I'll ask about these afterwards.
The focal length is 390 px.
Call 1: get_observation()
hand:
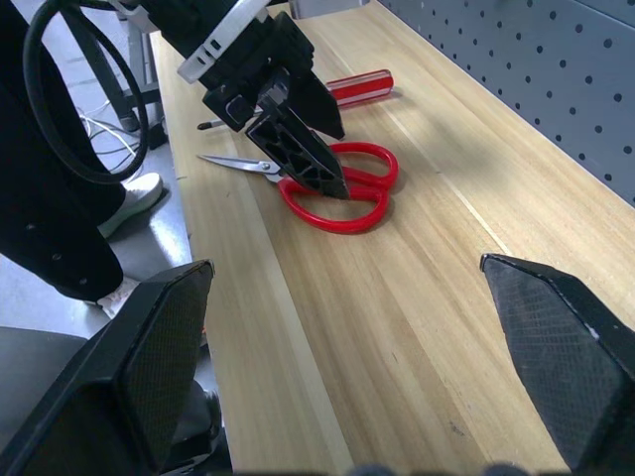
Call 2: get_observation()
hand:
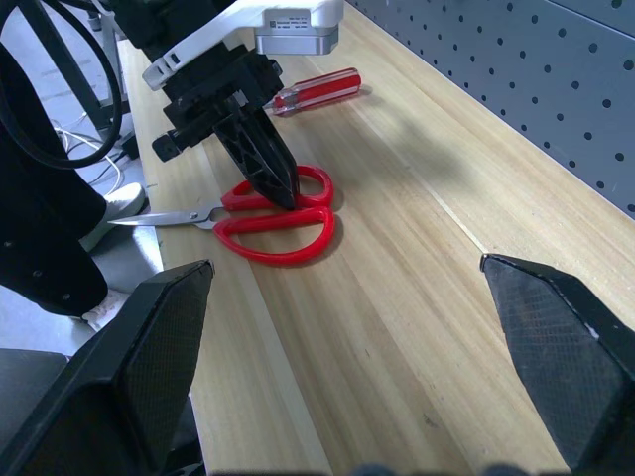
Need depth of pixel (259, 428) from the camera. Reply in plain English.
Judging by eye, pixel (259, 428) is 19.3 cm from the camera.
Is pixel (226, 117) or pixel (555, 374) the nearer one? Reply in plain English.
Of pixel (226, 117) and pixel (555, 374), the camera is closer to pixel (555, 374).
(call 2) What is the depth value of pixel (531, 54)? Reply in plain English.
From the lens, pixel (531, 54) is about 27.6 cm away.
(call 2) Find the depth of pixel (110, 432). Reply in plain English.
The photo places pixel (110, 432) at a depth of 6.2 cm.
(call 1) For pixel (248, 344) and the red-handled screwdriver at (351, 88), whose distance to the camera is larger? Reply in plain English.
Depth comparison of pixel (248, 344) and the red-handled screwdriver at (351, 88): the farther is the red-handled screwdriver at (351, 88).
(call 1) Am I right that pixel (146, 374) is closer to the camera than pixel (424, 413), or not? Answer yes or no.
Yes
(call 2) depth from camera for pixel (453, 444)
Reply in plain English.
The camera is separated from pixel (453, 444) by 18.3 cm.
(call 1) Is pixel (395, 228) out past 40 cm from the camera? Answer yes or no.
No
